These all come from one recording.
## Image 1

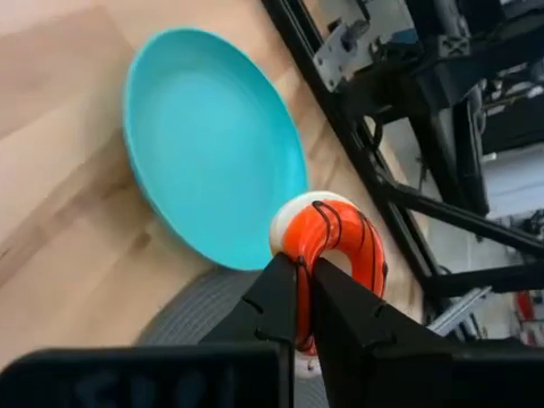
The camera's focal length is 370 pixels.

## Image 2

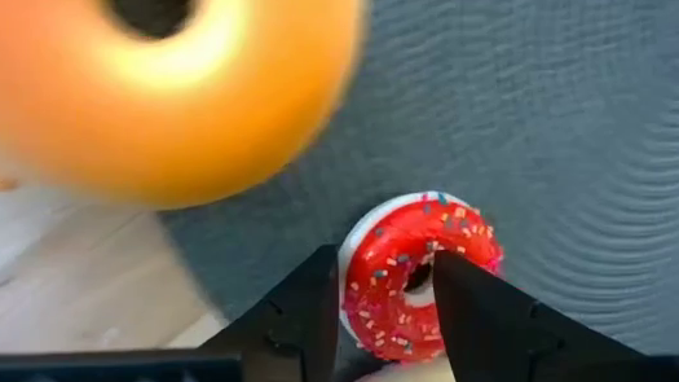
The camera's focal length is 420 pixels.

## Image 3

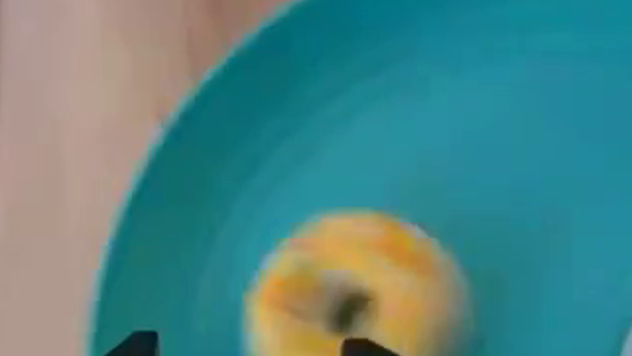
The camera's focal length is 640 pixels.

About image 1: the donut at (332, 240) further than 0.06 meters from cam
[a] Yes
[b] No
[a]
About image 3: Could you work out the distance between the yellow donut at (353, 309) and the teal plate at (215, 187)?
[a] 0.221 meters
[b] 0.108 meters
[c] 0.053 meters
[c]
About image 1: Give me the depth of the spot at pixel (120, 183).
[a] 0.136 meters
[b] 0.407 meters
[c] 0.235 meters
[c]
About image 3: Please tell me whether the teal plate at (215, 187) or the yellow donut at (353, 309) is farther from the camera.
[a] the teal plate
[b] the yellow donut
[a]
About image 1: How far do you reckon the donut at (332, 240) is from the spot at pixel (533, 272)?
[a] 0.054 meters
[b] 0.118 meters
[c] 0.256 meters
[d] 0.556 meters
[d]
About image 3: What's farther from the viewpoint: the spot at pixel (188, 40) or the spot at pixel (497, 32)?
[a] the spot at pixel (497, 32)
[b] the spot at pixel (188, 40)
[b]
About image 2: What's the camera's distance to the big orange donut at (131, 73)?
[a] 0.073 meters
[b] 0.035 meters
[a]
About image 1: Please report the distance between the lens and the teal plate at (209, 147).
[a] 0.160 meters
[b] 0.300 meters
[b]
